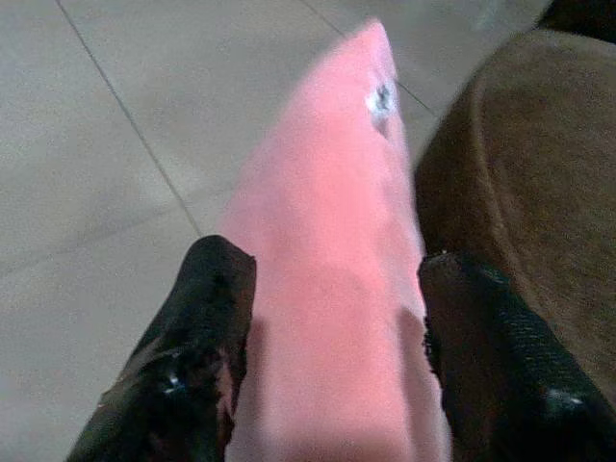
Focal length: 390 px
> what depth is the surface at <405, 159> at
In cm, please. Number only.
20.2
> Which one is less deep in the scene, the surface at <157, 165> or the surface at <568, 372>?
surface at <568, 372>
> Depth of the surface at <87, 80> from the viewer (cm)? Number only.
73.1
> Is the surface at <185, 155> less than 31 cm away from where the picture was taken?
no
> How far off is the surface at <568, 372> from the surface at <157, 165> (cm)? Number only.
66.6
